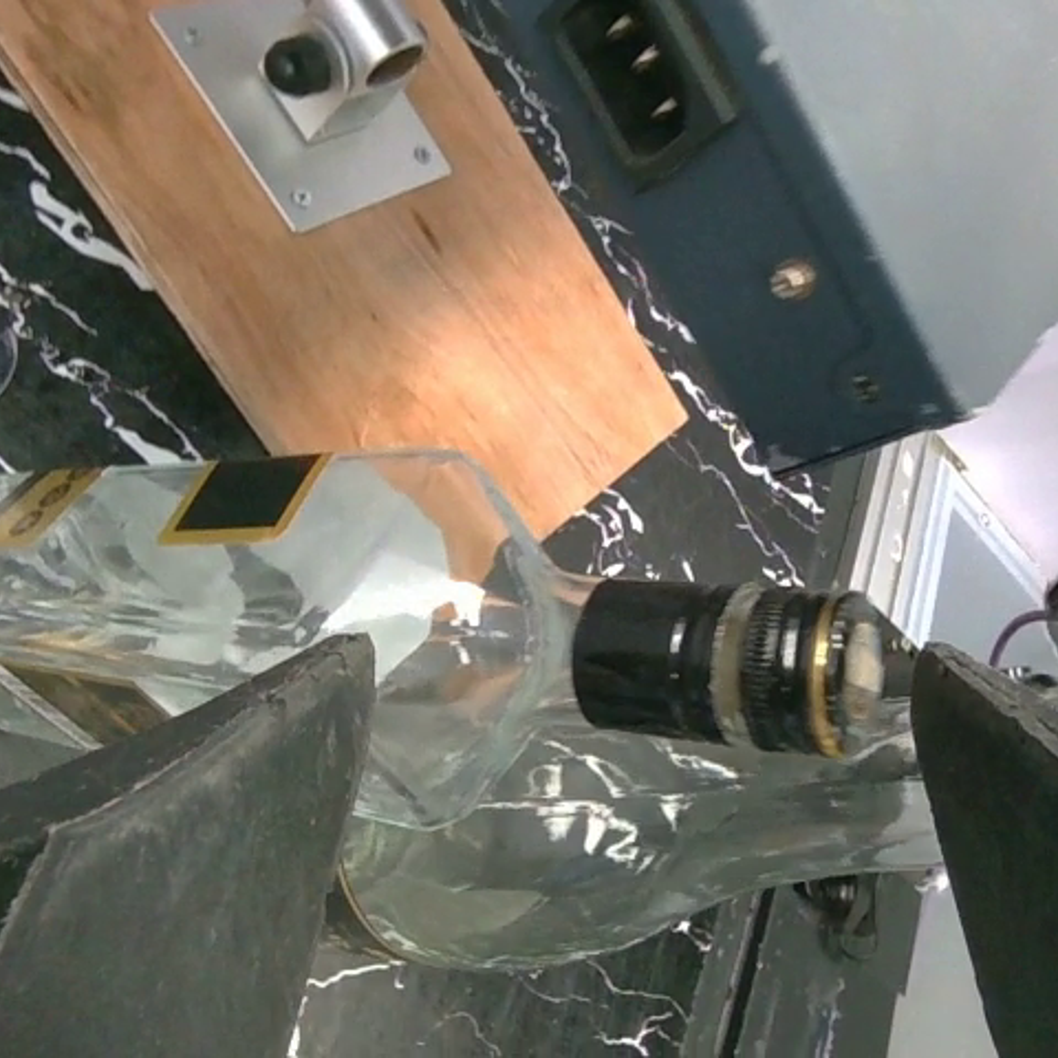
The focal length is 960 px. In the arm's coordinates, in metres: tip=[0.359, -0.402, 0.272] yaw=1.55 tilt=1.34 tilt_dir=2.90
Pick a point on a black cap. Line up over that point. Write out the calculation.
Black cap: at (726, 662)
Going straight down, the gripper lands at: (495, 690)
Offset right in the picture ≈ 0.018 m
Offset up in the picture ≈ 0.001 m
Picture right, in the arm's axes = (cos(yaw), sin(yaw)) = (cos(1.55), sin(1.55)) = (0.021, 1.000)
Picture up, in the arm's axes = (-sin(yaw), cos(yaw)) = (-1.000, 0.021)
Move = offset right × picture right + offset up × picture up = 0.018 × (0.021, 1.000) + 0.001 × (-1.000, 0.021) = (-0.001, 0.018) m
Goal = tip + move = (0.359, -0.402) + (-0.001, 0.018) = (0.358, -0.384) m
Length of the move = √((-0.001)² + 0.018²) = 0.018 m
Lined up before moving (within 0.02 m)? 0.018 < 0.02, so yes
